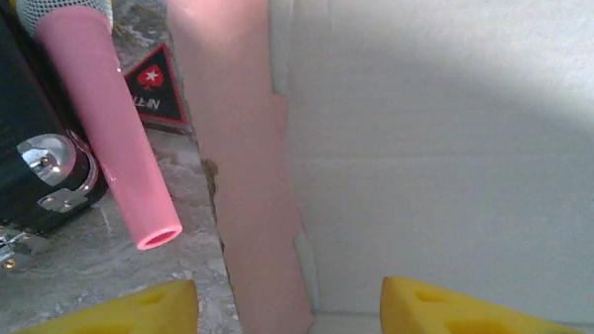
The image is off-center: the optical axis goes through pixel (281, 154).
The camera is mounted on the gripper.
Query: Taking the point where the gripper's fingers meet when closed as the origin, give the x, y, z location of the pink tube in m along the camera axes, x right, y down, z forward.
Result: (-0.109, -0.097, 0.107)
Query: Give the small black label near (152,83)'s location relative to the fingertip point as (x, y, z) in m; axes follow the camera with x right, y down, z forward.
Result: (-0.077, -0.076, 0.135)
